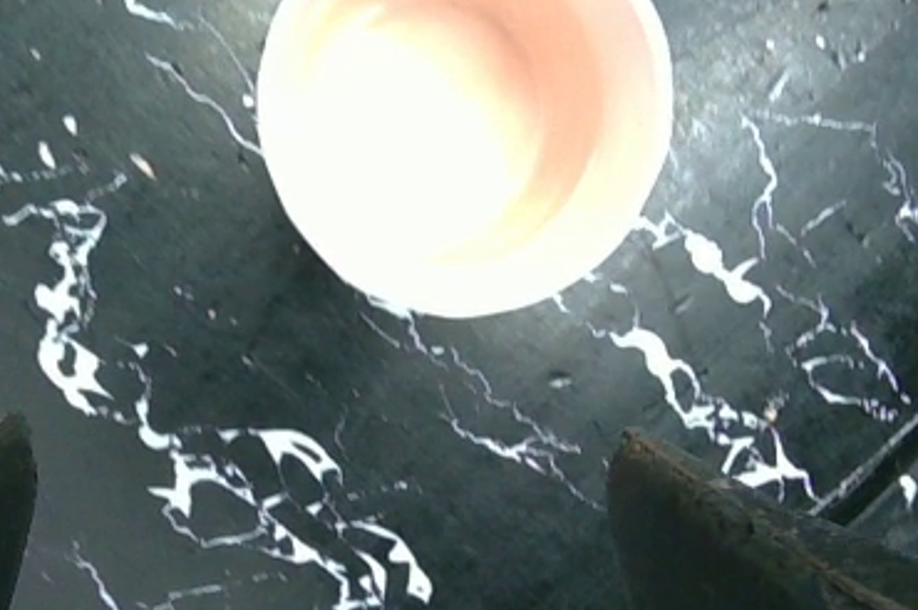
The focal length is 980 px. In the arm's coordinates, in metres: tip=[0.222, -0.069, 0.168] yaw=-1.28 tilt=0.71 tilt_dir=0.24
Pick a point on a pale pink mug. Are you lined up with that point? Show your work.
Pale pink mug: pixel (462, 83)
Spot straight below the gripper: (303, 307)
Error right in the image ≈ 0.046 m
Error up in the image ≈ 0.068 m
Image right, in the arm's axes = (cos(yaw), sin(yaw)) = (cos(-1.28), sin(-1.28)) = (0.287, -0.958)
Image up, in the arm's axes = (-sin(yaw), cos(yaw)) = (0.958, 0.287)
Move = error right × image right + error up × image up = 0.046 × (0.287, -0.958) + 0.068 × (0.958, 0.287) = (0.078, -0.025) m
Goal = tip + move = (0.222, -0.069) + (0.078, -0.025) = (0.300, -0.094) m
Distance to move = √(0.078² + (-0.025)²) = 0.082 m
Lined up (within 0.02 m)? 0.082 ≥ 0.02, so no
